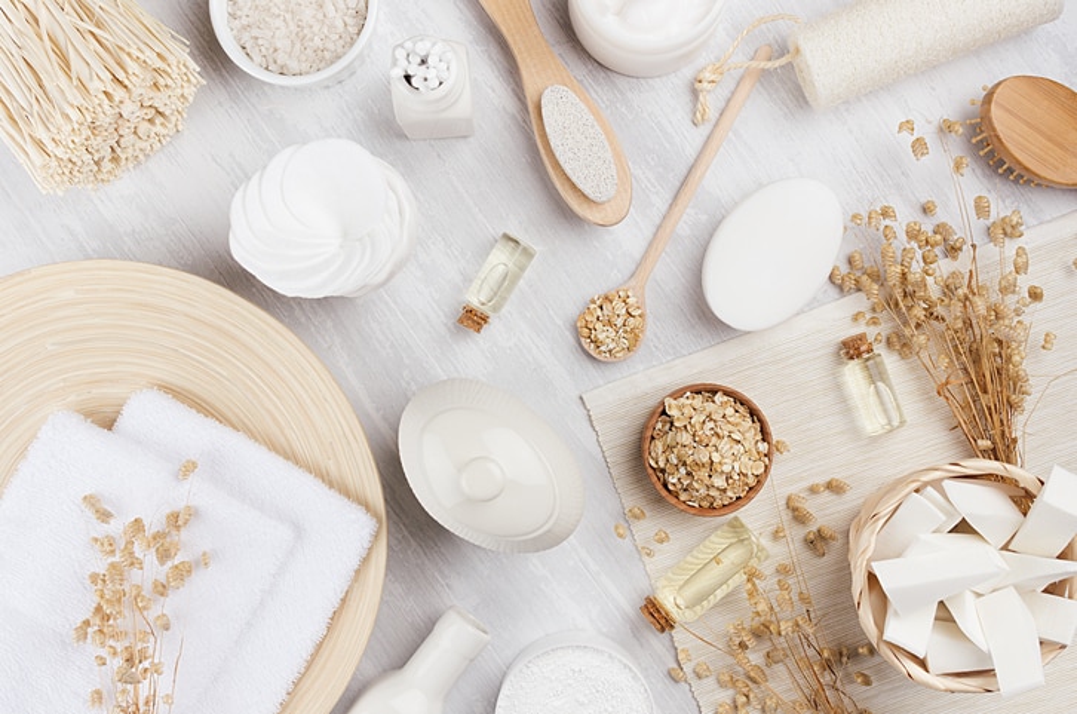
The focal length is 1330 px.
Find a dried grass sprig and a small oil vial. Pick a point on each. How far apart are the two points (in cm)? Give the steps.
Dried grass sprig: at (957, 315), depth ≈ 70.5 cm
Small oil vial: at (703, 576), depth ≈ 71.0 cm
Difference across the image ≈ 19.4 cm
Depth difference = 71.0 - 70.5 = 0.5 cm
Total distance = √(difference across the image² + depth difference²) = √(19.4² + 0.5²) = 19.4 cm
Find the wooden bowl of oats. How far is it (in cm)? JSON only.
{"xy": [706, 449], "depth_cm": 67.5}
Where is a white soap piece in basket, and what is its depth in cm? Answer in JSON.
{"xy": [936, 575], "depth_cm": 61.5}
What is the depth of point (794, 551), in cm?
71.9
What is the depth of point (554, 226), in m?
0.719
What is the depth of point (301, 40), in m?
0.673
